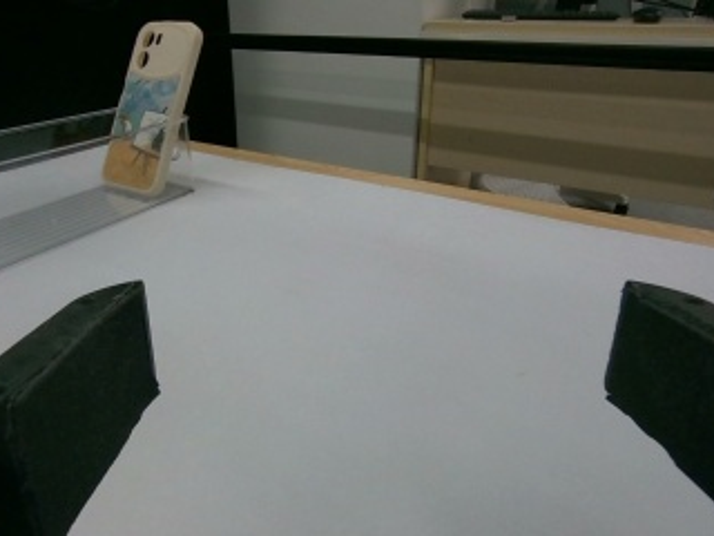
| depth to the phone case at (152, 106) (centimeters) | 44.7 |
| the spot at pixel (297, 204) distance from viewpoint (centimeters) | 45.4 |
| the spot at pixel (592, 476) z-depth (centimeters) | 19.6 |
| the phone case at (152, 106)–the spot at pixel (380, 146) distance (centimeters) | 122.3 |
